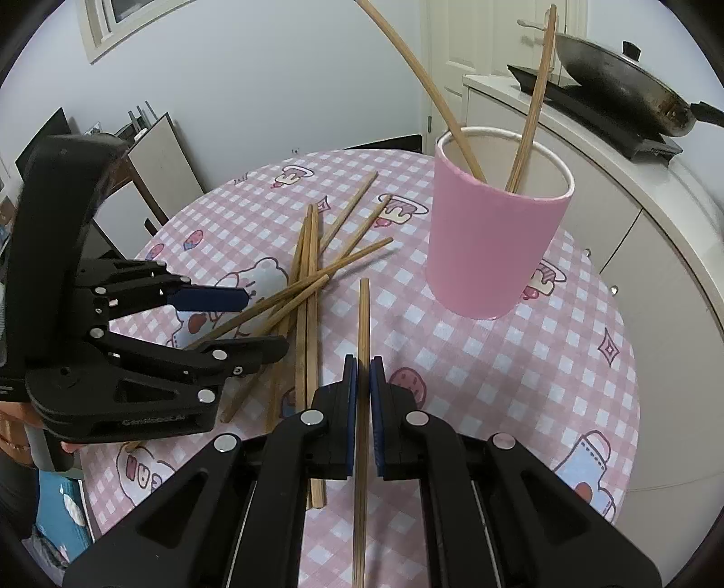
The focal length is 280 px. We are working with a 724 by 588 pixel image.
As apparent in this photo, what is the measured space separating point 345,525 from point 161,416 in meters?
0.121

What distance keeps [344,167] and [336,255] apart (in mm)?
149

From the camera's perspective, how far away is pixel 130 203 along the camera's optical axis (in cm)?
71.4

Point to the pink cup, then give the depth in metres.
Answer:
[489, 244], 0.130 metres

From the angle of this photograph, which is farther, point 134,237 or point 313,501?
point 134,237

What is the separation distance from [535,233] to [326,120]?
1.562 metres

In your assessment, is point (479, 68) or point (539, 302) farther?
point (479, 68)

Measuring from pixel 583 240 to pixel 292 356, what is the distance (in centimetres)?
39.7

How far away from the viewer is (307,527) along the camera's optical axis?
121 millimetres

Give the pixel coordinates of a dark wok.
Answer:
(624, 91)

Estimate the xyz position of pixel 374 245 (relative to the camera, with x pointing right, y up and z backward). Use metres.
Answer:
(0.011, 0.039, -0.222)

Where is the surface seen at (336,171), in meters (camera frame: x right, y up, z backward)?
(-0.029, 0.149, -0.315)

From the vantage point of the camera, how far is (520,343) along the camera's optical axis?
174mm

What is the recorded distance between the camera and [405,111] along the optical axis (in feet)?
4.575

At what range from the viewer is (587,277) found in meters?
0.195

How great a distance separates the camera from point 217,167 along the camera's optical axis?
1.326 m

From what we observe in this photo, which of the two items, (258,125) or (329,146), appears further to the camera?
(329,146)

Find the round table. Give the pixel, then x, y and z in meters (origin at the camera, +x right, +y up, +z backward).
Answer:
(520,385), at (0.105, -0.060, -0.157)

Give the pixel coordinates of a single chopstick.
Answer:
[363, 316]

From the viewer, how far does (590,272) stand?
197 mm

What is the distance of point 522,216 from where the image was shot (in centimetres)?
10.8
